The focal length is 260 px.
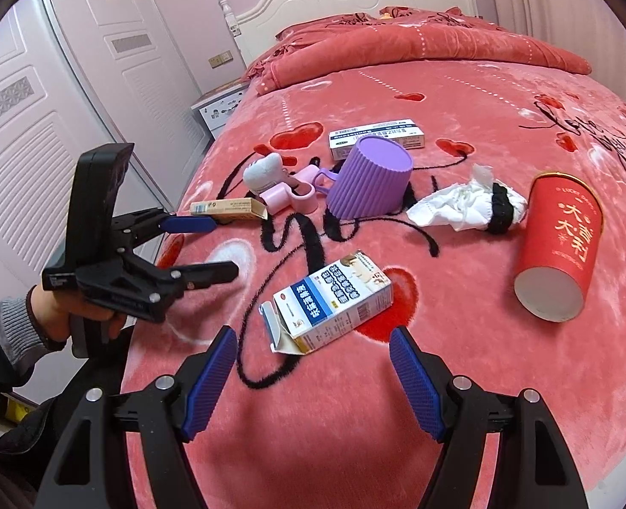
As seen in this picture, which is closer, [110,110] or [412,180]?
[412,180]

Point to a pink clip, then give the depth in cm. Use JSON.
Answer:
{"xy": [291, 195], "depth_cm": 24.9}

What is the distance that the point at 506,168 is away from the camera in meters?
0.22

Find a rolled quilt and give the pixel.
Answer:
(417, 48)

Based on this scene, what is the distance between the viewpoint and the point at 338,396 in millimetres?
136

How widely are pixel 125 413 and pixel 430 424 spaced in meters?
0.10

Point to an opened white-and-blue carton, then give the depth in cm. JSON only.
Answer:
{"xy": [331, 300], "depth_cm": 15.3}

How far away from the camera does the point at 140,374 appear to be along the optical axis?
178 mm

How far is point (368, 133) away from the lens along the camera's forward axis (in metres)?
0.29

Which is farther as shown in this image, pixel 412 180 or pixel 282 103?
pixel 282 103

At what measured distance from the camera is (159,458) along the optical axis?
0.137ft

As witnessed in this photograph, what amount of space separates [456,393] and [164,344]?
0.713 feet

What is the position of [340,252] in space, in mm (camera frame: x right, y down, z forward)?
(22, -1, 210)

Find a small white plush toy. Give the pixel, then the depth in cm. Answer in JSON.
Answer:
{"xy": [263, 172], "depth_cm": 24.6}

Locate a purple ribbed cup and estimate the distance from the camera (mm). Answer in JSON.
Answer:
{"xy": [368, 182], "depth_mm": 208}

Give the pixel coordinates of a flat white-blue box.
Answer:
(348, 141)

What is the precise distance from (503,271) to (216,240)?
262mm

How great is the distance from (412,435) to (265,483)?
9.0 cm

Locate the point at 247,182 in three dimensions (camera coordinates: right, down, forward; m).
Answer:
(-0.067, -0.074, 0.257)

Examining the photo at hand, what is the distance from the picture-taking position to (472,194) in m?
0.17

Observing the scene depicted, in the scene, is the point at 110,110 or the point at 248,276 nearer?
the point at 248,276

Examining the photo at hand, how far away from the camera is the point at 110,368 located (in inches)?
8.00

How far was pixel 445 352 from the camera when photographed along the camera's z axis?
0.442ft
